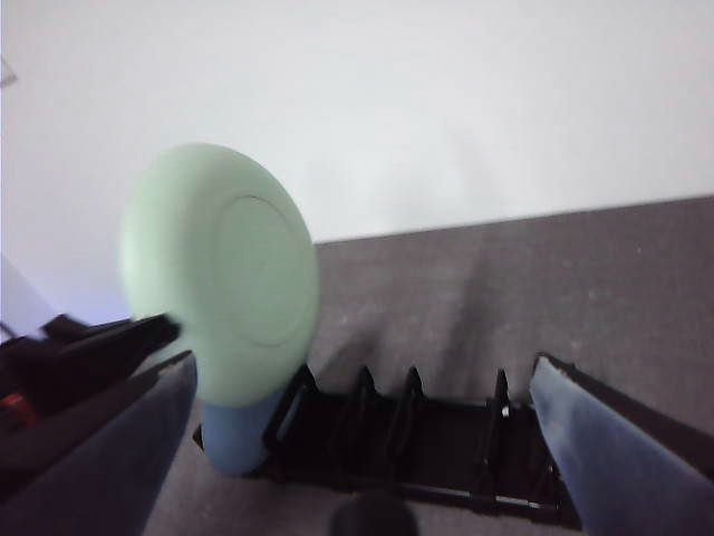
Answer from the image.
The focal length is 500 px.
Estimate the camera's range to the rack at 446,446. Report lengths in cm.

The distance from the camera to the rack at 446,446 is 53.4 centimeters.

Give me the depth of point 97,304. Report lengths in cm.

In this image, the depth of point 97,304 is roughly 143.3 centimeters.

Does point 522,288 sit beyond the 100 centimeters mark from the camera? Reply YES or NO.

NO

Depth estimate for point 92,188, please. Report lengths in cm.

Relative to the camera, point 92,188 sits at a depth of 112.4 centimeters.

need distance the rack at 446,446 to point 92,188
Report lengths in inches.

From the rack at 446,446 to point 92,188 it is 38.6 inches.

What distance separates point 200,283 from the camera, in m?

The depth of point 200,283 is 0.363 meters.

